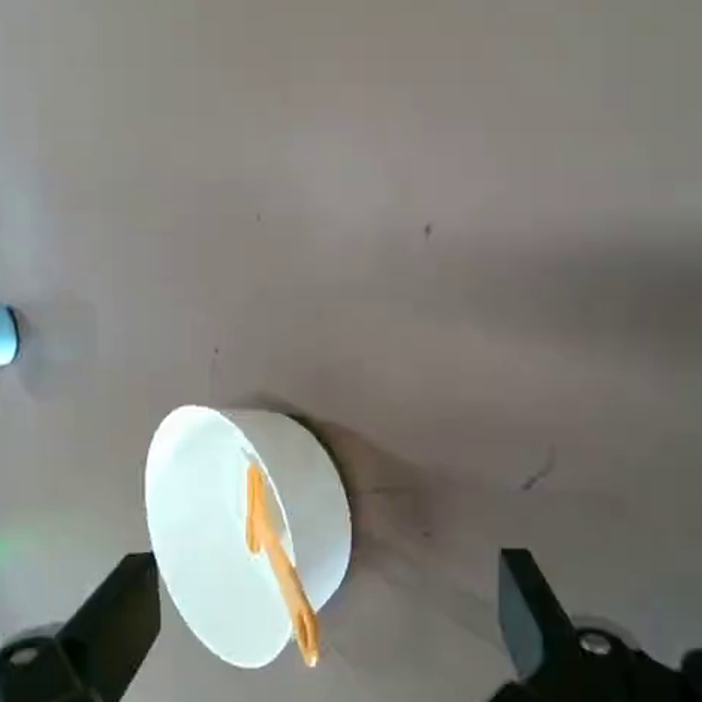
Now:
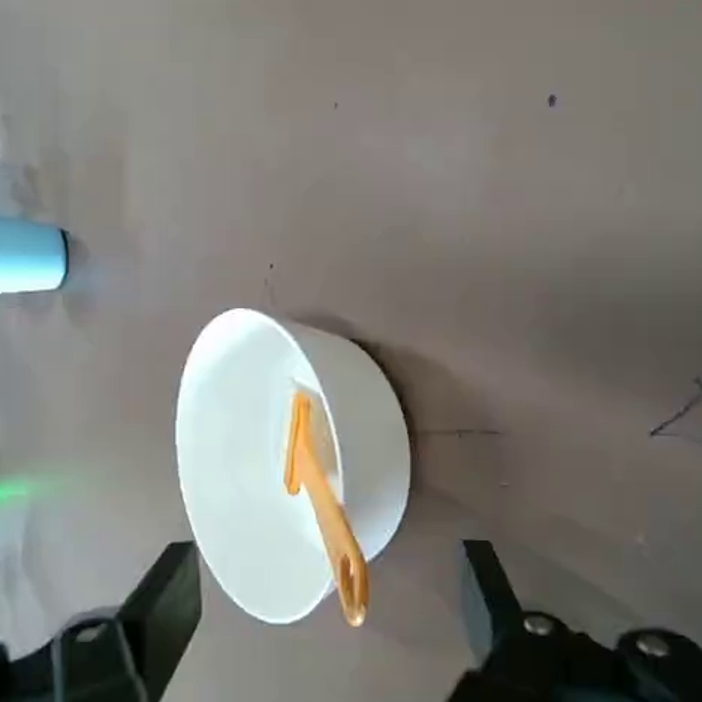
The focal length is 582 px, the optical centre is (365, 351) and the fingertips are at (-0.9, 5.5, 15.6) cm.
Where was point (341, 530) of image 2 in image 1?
[294, 587]
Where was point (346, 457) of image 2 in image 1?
[294, 526]
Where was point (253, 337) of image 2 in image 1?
[205, 429]
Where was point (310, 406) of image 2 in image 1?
[261, 480]
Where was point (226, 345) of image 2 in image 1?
[182, 435]
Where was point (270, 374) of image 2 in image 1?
[224, 455]
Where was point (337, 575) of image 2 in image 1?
[295, 625]
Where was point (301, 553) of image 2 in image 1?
[265, 606]
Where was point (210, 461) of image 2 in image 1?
[178, 530]
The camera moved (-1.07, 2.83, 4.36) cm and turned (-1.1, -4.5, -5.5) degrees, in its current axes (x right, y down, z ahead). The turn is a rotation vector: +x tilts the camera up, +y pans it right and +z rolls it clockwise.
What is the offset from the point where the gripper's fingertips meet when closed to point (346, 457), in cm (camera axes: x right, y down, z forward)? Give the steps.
Match in image 1: (294, 526)
Lens distortion: small
With the camera's turn undone = (294, 526) rotated by (1.1, 4.5, 5.5) degrees = (325, 507)
Parallax in y = 507 − 457 = 50 px
Pixels from centre = 507 − 351 = 156 px
Depth = (focal length × move down − pixels from centre × move ahead) ÷ parallax = (582 × 2.83 − 156 × 4.36) ÷ 50 = (1647.06 − 680.16) ÷ 50 = 966.9 ÷ 50 = 19.3 cm
Right of the camera = (x − centre x) × depth ÷ focal length = (346 − 365) × 19.3 ÷ 582 = -0.6 cm
Down from the camera = (y − centre y) × depth ÷ focal length = (457 − 351) × 19.3 ÷ 582 = 3.5 cm
From the fingertips = (right, down, depth) − fingertips = (-0.6, 3.5, 19.3) − (-0.9, 5.5, 15.6) = (0.3, -2.0, 3.7) cm
Between the fingers? no
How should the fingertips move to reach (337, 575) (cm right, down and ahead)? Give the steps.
Match in image 1: (295, 625)
Lens distortion: small, but there's too little parallax to triangulate reliably
Depth by eye ≈ 17.3 cm
Right of the camera = (x − centre x) × depth ÷ focal length = (337 − 365) × 17.3 ÷ 582 = -0.8 cm
Down from the camera = (y − centre y) × depth ÷ focal length = (575 − 351) × 17.3 ÷ 582 = 6.7 cm
From the fingertips = (right, down, depth) − fingertips = (-0.8, 6.7, 17.3) − (-0.9, 5.5, 15.6) = (0.1, 1.2, 1.7) cm
Between the fingers? no
